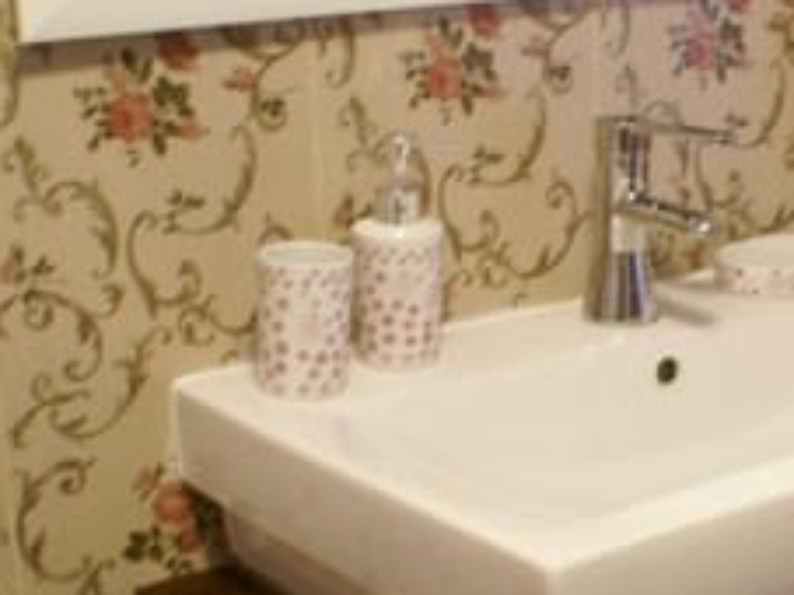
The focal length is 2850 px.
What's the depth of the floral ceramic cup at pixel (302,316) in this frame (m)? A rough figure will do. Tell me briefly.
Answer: That's 1.8 metres.
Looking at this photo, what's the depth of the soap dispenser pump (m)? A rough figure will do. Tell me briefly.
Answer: 1.9 metres, roughly.
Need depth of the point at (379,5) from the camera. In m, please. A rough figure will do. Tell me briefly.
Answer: It's about 1.9 metres away.
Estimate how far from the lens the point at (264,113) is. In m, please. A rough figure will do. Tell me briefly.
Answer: Around 1.9 metres.
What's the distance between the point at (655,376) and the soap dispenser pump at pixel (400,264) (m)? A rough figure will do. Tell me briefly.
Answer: Roughly 0.2 metres.
